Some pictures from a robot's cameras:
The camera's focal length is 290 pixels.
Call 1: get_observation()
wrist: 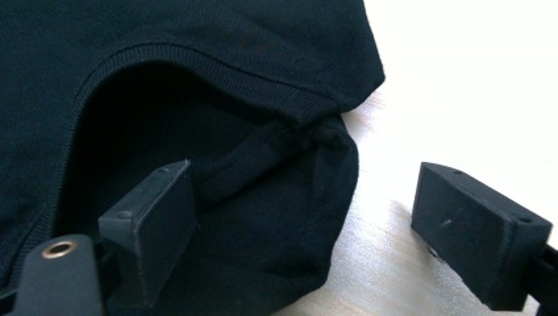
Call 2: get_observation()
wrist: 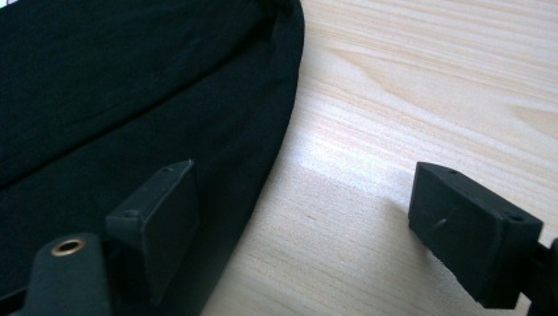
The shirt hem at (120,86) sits 12.8 cm from the camera.
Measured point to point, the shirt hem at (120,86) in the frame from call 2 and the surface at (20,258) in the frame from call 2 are 7.5 cm apart.
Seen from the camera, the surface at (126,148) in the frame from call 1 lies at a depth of 10.2 cm.
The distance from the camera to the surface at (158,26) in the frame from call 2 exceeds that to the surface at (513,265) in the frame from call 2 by 9.2 cm.
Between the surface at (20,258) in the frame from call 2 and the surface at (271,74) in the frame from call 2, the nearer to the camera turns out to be the surface at (20,258) in the frame from call 2.
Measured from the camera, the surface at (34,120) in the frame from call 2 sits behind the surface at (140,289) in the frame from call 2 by 5.9 cm.
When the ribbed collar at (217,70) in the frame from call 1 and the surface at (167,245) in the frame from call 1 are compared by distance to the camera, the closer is the surface at (167,245) in the frame from call 1.
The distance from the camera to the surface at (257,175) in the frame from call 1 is 9.5 cm.
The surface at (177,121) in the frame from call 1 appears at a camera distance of 10.6 cm.
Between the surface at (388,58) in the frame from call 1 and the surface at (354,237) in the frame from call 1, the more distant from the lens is the surface at (388,58) in the frame from call 1.
